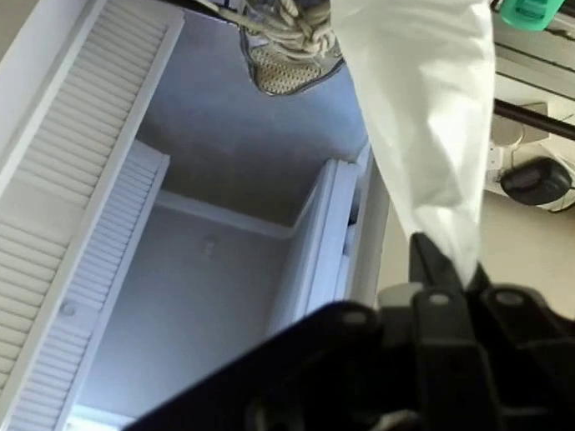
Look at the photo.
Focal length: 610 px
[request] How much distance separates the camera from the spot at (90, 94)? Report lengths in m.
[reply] 1.75 metres.
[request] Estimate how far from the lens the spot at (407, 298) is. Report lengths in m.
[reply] 0.14 metres.
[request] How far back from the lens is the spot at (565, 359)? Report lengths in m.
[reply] 0.10 metres.
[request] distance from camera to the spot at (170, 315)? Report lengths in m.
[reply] 2.91 metres.
